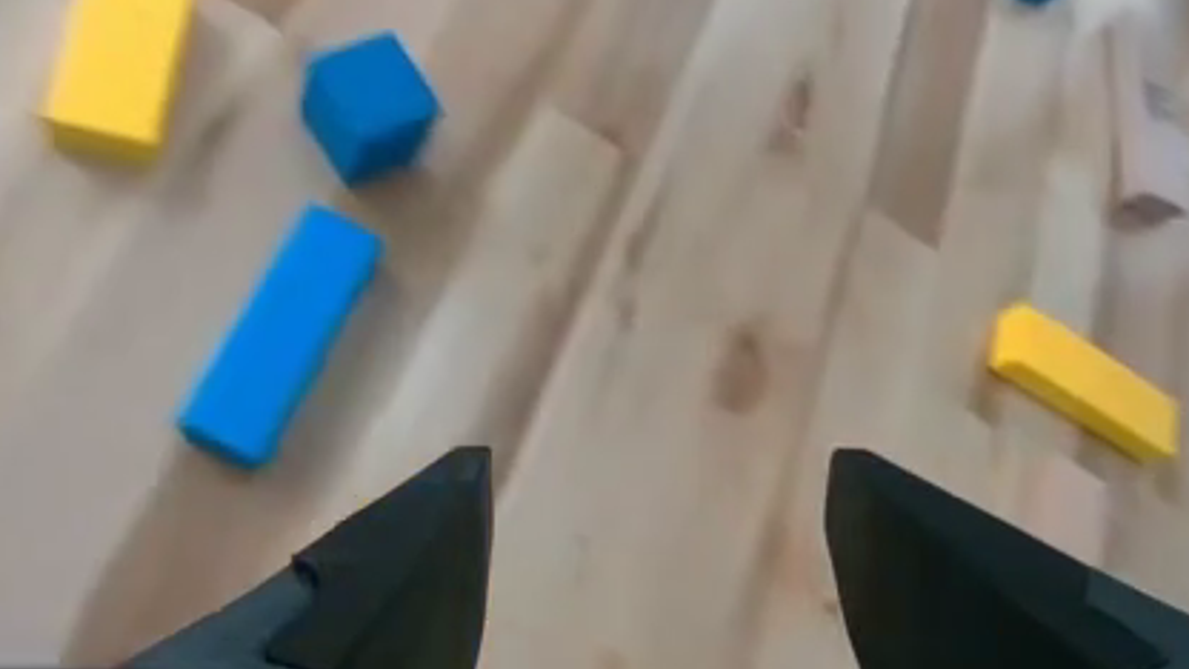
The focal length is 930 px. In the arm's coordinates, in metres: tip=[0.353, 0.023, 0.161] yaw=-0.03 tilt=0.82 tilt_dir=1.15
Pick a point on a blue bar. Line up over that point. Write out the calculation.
Blue bar: at (284, 335)
Spot straight below the gripper: (396, 624)
Offset right in the image ≈ -0.041 m
Offset up in the image ≈ 0.074 m
Image right, in the arm's axes = (cos(yaw), sin(yaw)) = (cos(-0.03), sin(-0.03)) = (1.000, -0.030)
Image up, in the arm's axes = (-sin(yaw), cos(yaw)) = (0.030, 1.000)
Move = offset right × image right + offset up × image up = -0.041 × (1.000, -0.030) + 0.074 × (0.030, 1.000) = (-0.039, 0.075) m
New position = tip + move = (0.353, 0.023) + (-0.039, 0.075) = (0.314, 0.098) m
Length of the move = √((-0.039)² + 0.075²) = 0.085 m
Lined up already (within 0.02 m)? 0.085 ≥ 0.02, so no
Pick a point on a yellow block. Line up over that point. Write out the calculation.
Yellow block: at (1047, 358)
Spot straight below the gripper: (396, 624)
Offset right in the image ≈ 0.254 m
Offset up in the image ≈ 0.112 m
Image right, in the arm's axes = (cos(yaw), sin(yaw)) = (cos(-0.03), sin(-0.03)) = (1.000, -0.030)
Image up, in the arm's axes = (-sin(yaw), cos(yaw)) = (0.030, 1.000)
Move = offset right × image right + offset up × image up = 0.254 × (1.000, -0.030) + 0.112 × (0.030, 1.000) = (0.257, 0.104) m
New position = tip + move = (0.353, 0.023) + (0.257, 0.104) = (0.610, 0.127) m
Length of the move = √(0.257² + 0.104²) = 0.277 m
Lined up already (within 0.02 m)? 0.277 ≥ 0.02, so no
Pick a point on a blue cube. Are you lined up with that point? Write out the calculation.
Blue cube: at (367, 107)
Spot straight below the gripper: (396, 624)
Offset right in the image ≈ -0.027 m
Offset up in the image ≈ 0.144 m
Image right, in the arm's axes = (cos(yaw), sin(yaw)) = (cos(-0.03), sin(-0.03)) = (1.000, -0.030)
Image up, in the arm's axes = (-sin(yaw), cos(yaw)) = (0.030, 1.000)
Move = offset right × image right + offset up × image up = -0.027 × (1.000, -0.030) + 0.144 × (0.030, 1.000) = (-0.023, 0.145) m
New position = tip + move = (0.353, 0.023) + (-0.023, 0.145) = (0.330, 0.168) m
Length of the move = √((-0.023)² + 0.145²) = 0.147 m
Lined up (within 0.02 m)? 0.147 ≥ 0.02, so no
